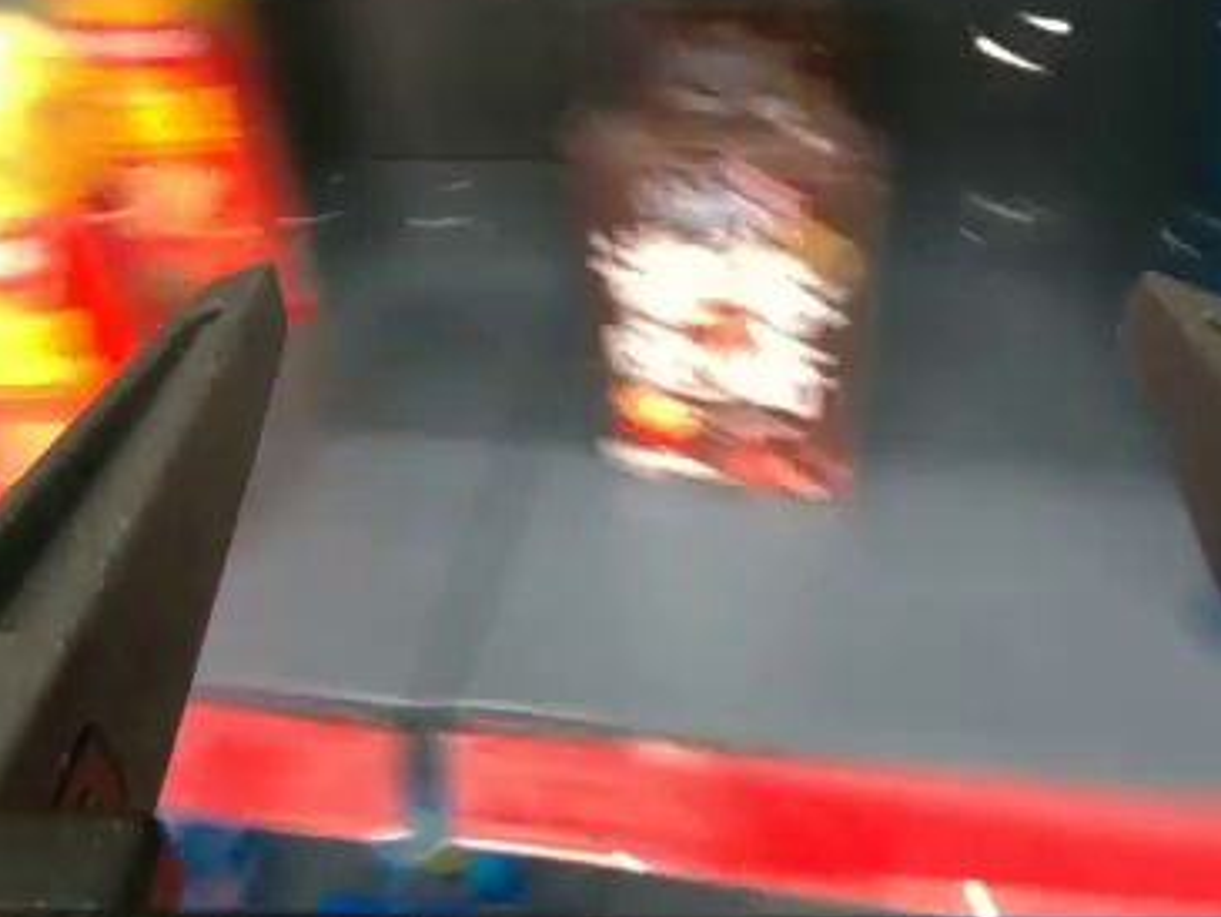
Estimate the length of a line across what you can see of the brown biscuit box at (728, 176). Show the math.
True span ~ 20.7 cm
Edges: (725, 6), (736, 485)
Span in pixels = sqrt((736 - 725)**2 + (485 - 6)**2) = 479 px
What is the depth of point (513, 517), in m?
0.444
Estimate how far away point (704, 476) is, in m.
0.454
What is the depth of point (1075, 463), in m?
0.451
